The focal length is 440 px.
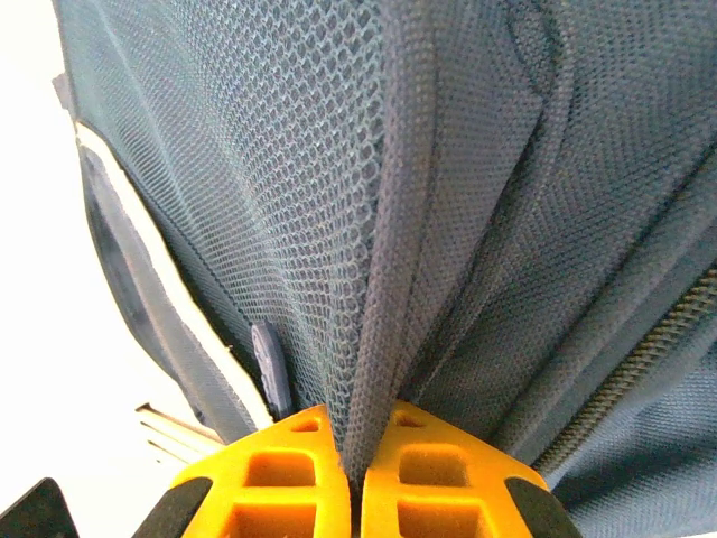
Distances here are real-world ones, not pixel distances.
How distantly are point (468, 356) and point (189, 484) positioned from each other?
0.059 metres

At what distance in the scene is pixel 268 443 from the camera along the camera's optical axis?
0.073 meters

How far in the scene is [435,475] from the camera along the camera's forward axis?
72 mm

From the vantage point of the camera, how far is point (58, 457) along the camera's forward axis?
0.494m

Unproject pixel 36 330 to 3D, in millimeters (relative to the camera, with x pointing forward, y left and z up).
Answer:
(472, 345, -69)

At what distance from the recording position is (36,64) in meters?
0.373

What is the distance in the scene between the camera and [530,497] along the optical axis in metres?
0.059

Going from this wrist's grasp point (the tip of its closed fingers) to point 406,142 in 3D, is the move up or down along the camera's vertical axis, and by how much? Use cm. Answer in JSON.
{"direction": "up", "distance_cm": 5.0}

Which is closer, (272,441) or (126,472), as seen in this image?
(272,441)

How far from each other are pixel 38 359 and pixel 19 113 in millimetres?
258

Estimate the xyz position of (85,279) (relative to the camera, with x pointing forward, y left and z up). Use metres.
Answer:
(0.506, 0.312, -0.015)

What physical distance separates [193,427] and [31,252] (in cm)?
25.4

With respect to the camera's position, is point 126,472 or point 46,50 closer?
point 46,50

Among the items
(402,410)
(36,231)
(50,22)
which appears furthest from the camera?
(36,231)

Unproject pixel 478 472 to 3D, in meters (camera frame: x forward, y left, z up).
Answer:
(0.064, -0.018, -0.030)

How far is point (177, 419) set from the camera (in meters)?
0.486

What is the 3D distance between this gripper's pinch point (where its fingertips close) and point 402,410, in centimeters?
1.4

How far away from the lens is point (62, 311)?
49.0 cm

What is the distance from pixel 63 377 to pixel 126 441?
0.383ft

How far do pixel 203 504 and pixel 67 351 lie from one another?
1.766ft

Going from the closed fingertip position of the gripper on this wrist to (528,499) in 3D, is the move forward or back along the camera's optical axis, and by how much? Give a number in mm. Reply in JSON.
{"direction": "back", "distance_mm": 36}

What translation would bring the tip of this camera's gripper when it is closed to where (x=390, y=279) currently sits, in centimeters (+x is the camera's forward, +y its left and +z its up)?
(-2.8, -0.4, 3.2)

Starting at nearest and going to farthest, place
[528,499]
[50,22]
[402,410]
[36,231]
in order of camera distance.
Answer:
[528,499]
[402,410]
[50,22]
[36,231]

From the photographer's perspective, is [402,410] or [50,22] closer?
[402,410]

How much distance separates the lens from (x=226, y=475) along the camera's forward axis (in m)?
0.064

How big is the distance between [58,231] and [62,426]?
0.220 metres

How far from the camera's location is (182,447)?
1.637 feet
